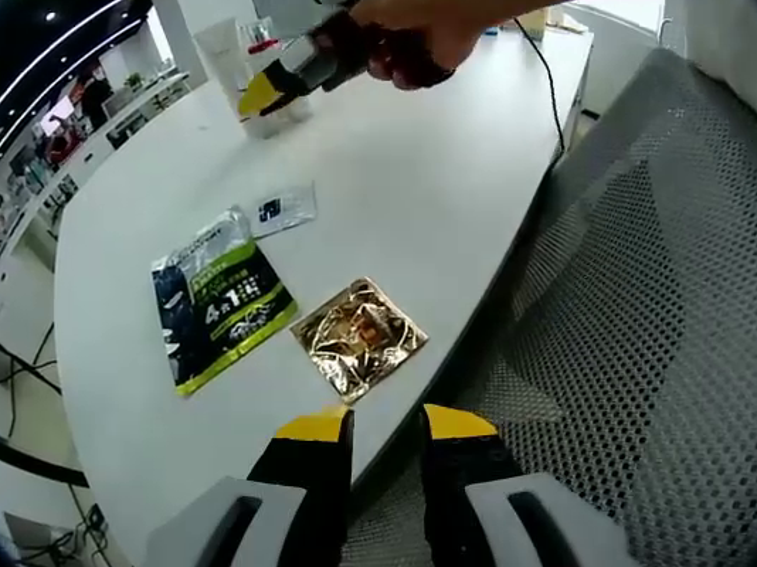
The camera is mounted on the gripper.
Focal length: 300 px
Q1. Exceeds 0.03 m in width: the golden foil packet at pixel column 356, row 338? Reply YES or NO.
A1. YES.

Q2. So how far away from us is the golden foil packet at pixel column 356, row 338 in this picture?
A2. 178 mm.

